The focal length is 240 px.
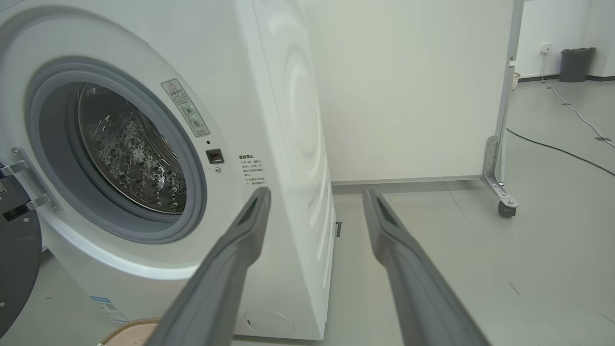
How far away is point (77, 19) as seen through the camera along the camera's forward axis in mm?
251

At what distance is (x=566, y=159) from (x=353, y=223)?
95.8cm

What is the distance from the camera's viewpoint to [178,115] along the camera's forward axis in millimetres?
302

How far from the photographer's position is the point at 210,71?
254 millimetres

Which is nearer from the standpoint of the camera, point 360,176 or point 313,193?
point 313,193

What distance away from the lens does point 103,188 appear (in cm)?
46.0

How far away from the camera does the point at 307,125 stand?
1.584 ft

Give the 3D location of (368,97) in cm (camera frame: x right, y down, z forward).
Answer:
(19.7, -24.5, 77.5)

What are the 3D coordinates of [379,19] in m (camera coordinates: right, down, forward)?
(0.202, -0.433, 0.658)

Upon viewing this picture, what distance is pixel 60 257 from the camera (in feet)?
1.544

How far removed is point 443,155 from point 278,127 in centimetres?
73.4

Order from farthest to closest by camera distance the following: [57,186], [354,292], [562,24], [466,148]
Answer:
[562,24], [466,148], [354,292], [57,186]

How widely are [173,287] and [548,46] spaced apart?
11.059ft

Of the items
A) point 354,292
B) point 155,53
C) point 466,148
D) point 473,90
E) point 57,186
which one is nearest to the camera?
point 155,53

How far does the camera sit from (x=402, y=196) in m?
0.935

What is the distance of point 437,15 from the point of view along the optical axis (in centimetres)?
62.9

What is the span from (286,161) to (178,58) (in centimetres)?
17.4

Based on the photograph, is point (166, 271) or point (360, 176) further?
point (360, 176)

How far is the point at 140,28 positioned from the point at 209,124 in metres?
0.122

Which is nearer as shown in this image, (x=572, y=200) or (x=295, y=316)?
(x=295, y=316)

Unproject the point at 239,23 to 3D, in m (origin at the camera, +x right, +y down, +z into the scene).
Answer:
(-0.069, -0.148, 0.229)

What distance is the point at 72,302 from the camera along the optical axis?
68.8 cm
